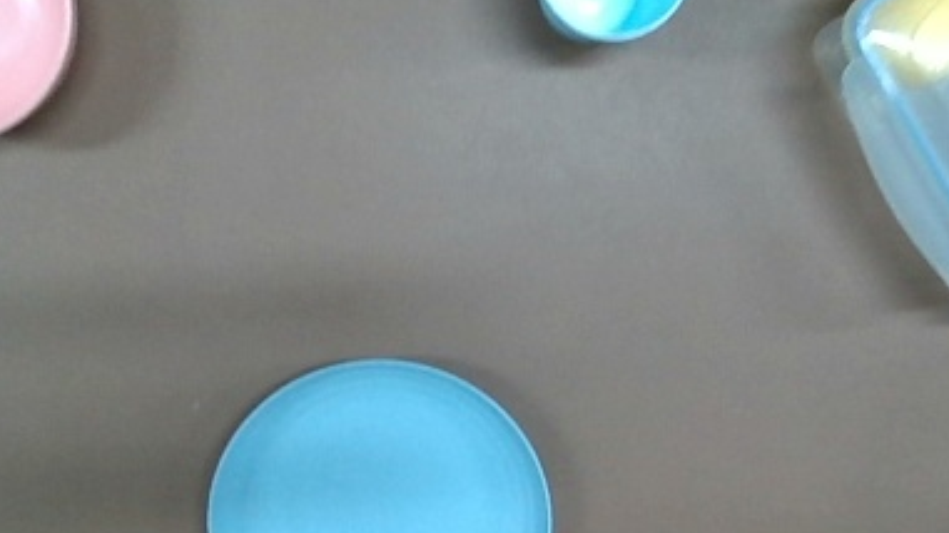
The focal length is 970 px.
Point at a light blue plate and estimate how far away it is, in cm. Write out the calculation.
Position in the image: (379, 491)
Edges: (210, 521), (549, 521)
Apparent size = 549 - 210 = 339 px
True size: about 20.2 cm
Depth = focal length * true size / apparent size = 970 * 20.2 / 339 = 57.8 cm
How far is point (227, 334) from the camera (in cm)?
55.9
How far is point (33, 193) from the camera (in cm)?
53.7
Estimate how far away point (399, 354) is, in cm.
56.8
